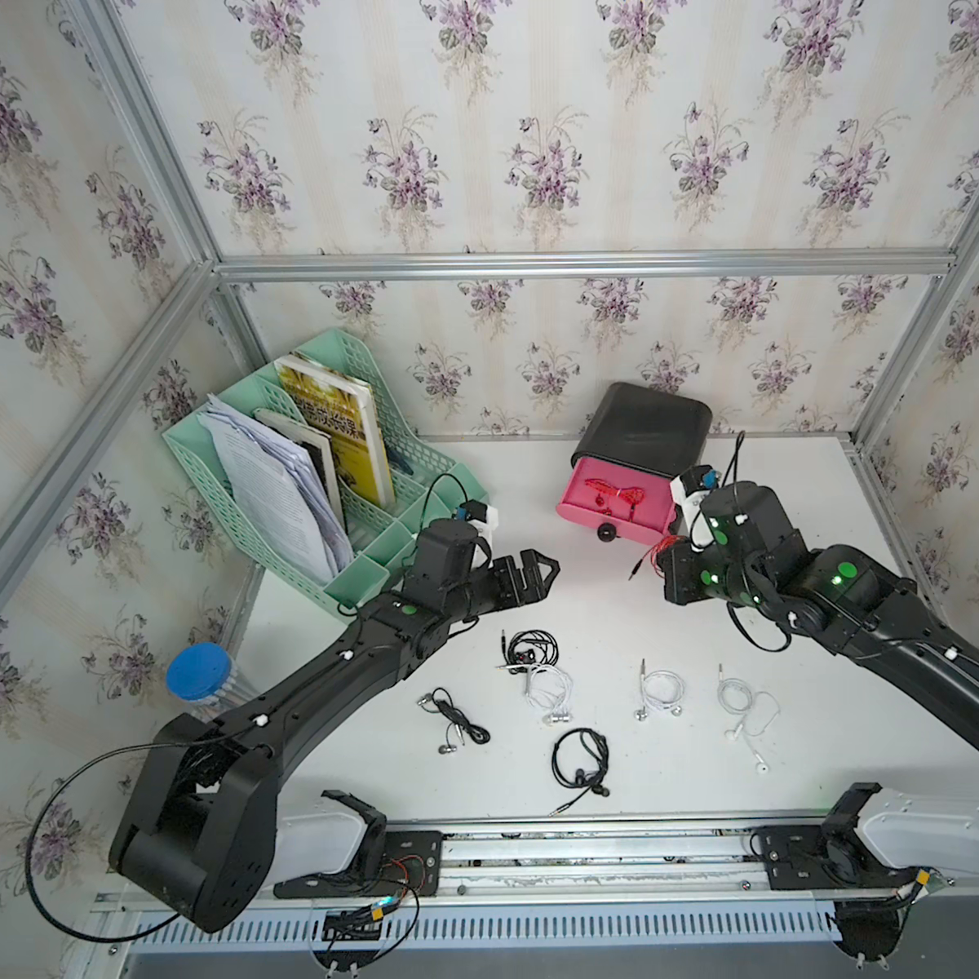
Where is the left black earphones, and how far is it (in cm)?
(440, 700), 88.2 cm
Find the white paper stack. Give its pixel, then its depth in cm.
(272, 476), 84.8 cm
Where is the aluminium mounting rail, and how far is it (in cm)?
(544, 857), 76.5 cm
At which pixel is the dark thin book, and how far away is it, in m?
(315, 443), 0.929 m
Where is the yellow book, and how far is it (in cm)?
(342, 406), 93.3 cm
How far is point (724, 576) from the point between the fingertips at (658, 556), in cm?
15.8
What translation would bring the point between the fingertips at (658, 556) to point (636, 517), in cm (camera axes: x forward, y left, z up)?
19.6, 0.2, 4.2
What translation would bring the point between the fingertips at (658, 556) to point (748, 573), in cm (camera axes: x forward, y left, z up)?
-22.1, -4.3, 0.9
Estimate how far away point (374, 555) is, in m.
0.948
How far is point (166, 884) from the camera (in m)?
0.409
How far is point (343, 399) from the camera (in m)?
0.922
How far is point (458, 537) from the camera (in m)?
0.659
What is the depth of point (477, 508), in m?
0.785
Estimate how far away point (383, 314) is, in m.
1.054
